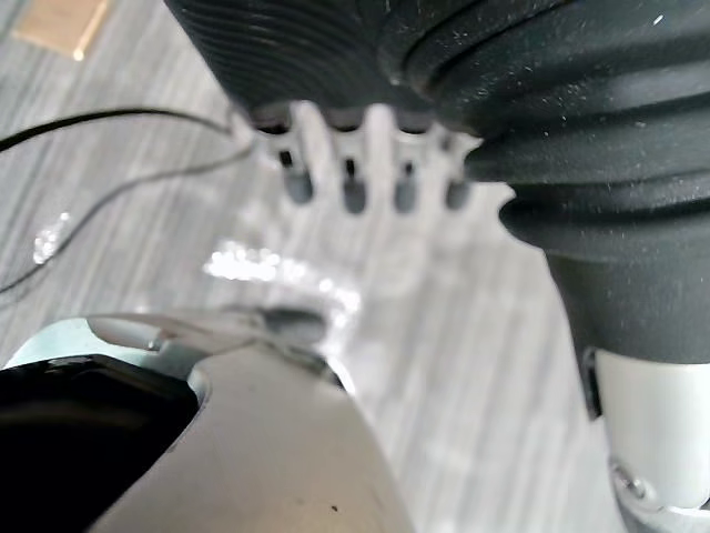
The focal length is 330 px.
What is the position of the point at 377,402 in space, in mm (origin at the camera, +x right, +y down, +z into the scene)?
(19, 223, 606)

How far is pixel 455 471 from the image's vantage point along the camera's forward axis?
622 mm

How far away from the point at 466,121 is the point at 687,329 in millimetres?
59

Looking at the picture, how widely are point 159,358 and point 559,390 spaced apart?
2.299 feet

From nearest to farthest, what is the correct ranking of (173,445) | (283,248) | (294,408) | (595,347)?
(595,347)
(173,445)
(294,408)
(283,248)

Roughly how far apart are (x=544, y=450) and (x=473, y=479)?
0.493ft

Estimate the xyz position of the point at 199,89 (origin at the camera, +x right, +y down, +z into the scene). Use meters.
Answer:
(-0.289, -0.323, 0.578)

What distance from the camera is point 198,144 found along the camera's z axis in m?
0.578

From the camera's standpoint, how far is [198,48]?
80 mm

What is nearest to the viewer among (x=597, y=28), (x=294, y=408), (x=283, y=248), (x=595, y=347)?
(x=597, y=28)

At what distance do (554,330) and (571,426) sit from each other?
0.621 feet

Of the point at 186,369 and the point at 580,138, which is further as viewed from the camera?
the point at 186,369

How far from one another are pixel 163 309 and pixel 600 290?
0.642 meters

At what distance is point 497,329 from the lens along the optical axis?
64.5 centimetres

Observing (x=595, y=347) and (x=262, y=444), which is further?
(x=262, y=444)

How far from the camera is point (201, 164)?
1.901 ft

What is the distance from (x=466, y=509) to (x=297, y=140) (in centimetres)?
71.5

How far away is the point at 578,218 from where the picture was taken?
0.065m

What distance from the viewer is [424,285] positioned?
62.8cm

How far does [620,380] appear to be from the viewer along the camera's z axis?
0.078 metres

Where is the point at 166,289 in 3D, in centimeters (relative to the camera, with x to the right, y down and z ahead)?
(-34.1, 1.9, 57.4)

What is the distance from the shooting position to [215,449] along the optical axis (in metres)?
0.119

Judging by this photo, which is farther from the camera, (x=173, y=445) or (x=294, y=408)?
(x=294, y=408)
